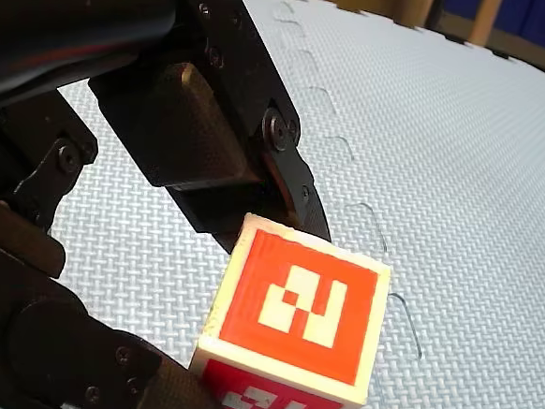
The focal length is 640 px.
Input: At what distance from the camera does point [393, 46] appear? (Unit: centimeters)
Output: approximately 46.3 centimeters
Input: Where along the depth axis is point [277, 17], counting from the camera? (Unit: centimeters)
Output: approximately 45.0 centimeters
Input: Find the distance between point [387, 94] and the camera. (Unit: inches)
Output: approximately 15.4 inches
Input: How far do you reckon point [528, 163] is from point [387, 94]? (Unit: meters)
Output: approximately 0.105 meters
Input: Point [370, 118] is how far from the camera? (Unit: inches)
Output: approximately 14.1 inches
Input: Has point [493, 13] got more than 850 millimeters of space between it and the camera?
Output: yes
